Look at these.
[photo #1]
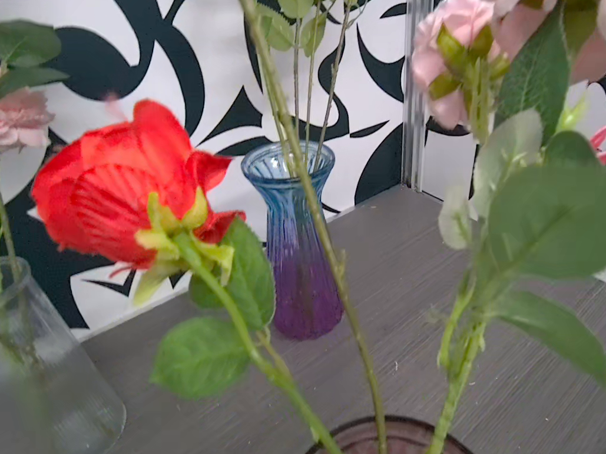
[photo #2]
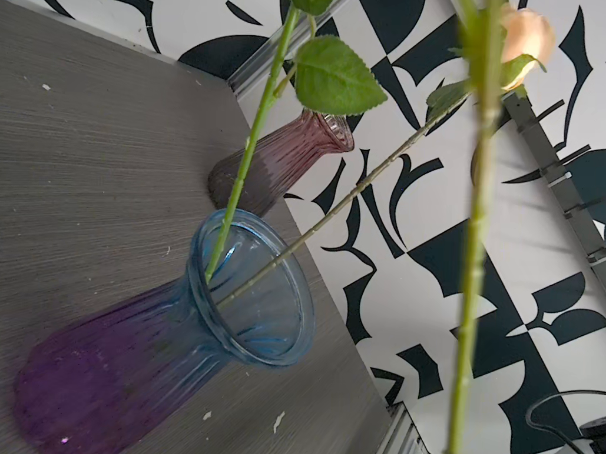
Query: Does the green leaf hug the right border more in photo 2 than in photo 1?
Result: yes
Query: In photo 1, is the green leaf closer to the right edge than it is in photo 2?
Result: no
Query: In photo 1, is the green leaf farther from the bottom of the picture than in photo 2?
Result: no
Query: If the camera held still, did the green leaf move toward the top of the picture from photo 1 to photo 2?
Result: yes
